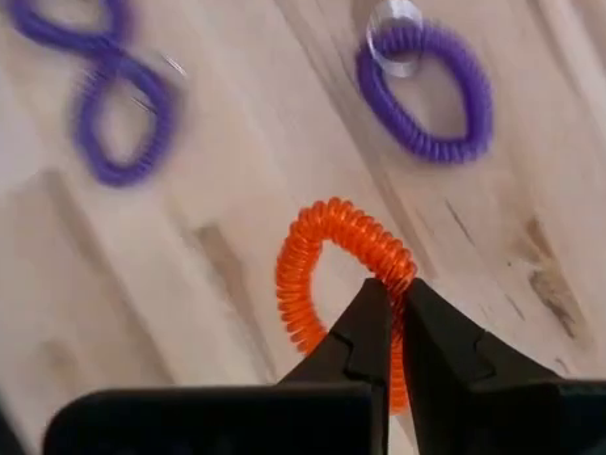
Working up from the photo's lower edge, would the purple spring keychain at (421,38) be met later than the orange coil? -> yes
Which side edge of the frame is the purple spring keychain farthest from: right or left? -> left
